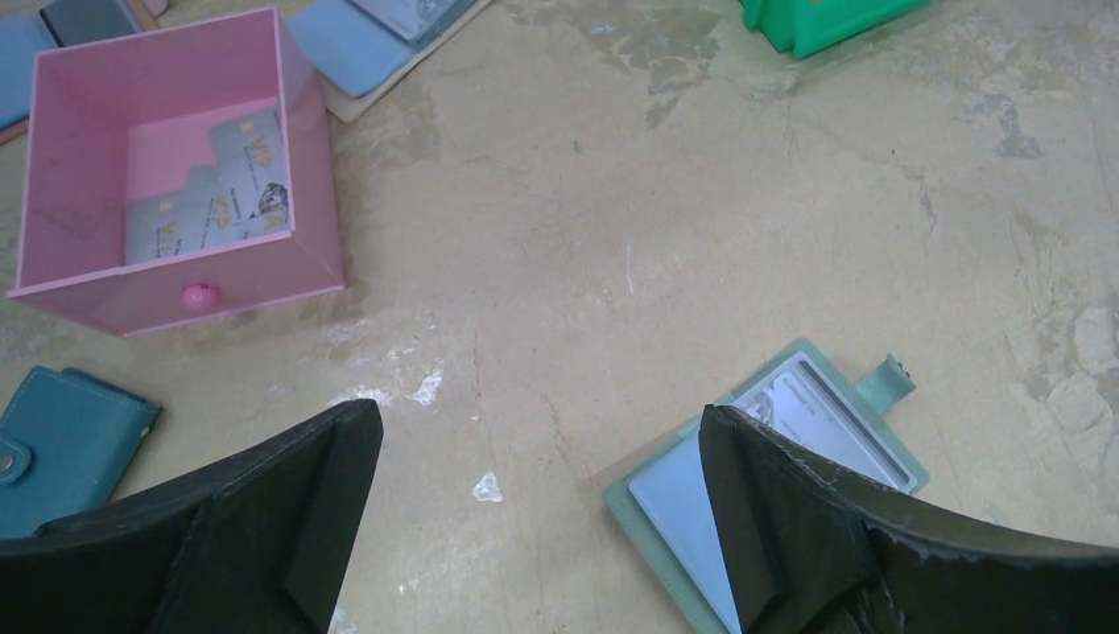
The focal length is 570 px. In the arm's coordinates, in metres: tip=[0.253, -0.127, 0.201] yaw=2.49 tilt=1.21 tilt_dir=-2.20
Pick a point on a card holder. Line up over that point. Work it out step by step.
Card holder: at (75, 423)
Spot straight below the gripper: (569, 482)
Gap right in the image ≈ -0.283 m
Gap up in the image ≈ 0.028 m
Image right, in the arm's axes = (cos(yaw), sin(yaw)) = (cos(2.49), sin(2.49)) = (-0.795, 0.606)
Image up, in the arm's axes = (-sin(yaw), cos(yaw)) = (-0.606, -0.795)
Move = gap right × image right + gap up × image up = -0.283 × (-0.795, 0.606) + 0.028 × (-0.606, -0.795) = (0.208, -0.194) m
Goal = tip + move = (0.253, -0.127) + (0.208, -0.194) = (0.461, -0.321) m
Length of the move = √(0.208² + (-0.194)²) = 0.284 m
Lined up already (within 0.02 m)? 0.284 ≥ 0.02, so no
